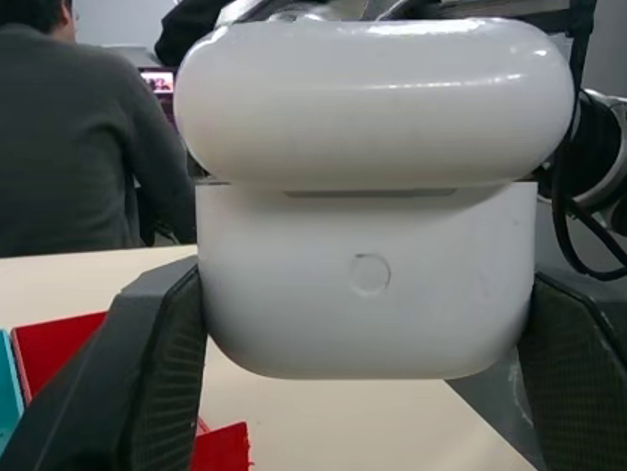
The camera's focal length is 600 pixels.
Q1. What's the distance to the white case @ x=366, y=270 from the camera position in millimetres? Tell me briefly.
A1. About 83 mm.

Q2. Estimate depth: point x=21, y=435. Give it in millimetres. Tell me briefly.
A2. It's roughly 61 mm from the lens.

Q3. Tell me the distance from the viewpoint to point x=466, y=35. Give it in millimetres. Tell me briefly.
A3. Its depth is about 74 mm.

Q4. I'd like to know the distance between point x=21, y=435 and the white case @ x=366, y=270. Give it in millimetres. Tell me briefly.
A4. It's about 47 mm.

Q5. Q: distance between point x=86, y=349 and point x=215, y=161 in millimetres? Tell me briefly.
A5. Around 27 mm.

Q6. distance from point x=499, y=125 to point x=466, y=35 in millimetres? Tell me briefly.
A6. About 12 mm apart.

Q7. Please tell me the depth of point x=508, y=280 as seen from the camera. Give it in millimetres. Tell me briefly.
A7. 84 mm or so.

